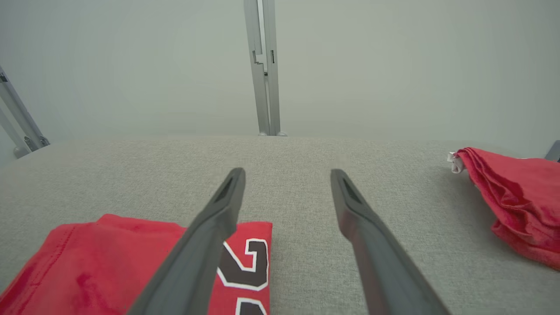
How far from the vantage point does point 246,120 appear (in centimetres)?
75.3

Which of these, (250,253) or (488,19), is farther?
(488,19)

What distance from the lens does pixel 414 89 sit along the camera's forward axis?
25.11 inches

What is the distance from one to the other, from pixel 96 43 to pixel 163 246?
2.733 feet

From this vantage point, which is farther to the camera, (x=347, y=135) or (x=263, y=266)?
(x=347, y=135)

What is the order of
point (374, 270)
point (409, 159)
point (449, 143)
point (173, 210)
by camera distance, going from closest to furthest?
point (374, 270), point (173, 210), point (409, 159), point (449, 143)

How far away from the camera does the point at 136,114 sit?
2.614 ft

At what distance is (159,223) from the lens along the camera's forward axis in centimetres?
23.6

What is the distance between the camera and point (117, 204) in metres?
0.287

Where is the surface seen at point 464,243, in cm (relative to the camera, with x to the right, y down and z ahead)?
(18.8, 8.9, 21.1)

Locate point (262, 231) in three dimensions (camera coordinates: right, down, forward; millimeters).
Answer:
(-15, 69, 197)

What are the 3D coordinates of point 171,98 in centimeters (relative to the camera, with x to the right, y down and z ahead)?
(-37.2, -20.1, 74.7)

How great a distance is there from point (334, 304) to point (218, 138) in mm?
369

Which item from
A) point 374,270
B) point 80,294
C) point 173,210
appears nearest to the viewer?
point 374,270

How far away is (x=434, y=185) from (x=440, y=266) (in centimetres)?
12.7

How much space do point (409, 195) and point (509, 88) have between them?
65.9 cm

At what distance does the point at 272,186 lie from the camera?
296 mm

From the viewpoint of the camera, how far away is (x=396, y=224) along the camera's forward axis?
23.4 cm

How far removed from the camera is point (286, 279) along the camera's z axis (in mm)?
192

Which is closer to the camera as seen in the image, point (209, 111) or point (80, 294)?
point (80, 294)

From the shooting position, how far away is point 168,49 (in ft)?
2.186

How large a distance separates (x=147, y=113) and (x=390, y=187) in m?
0.833
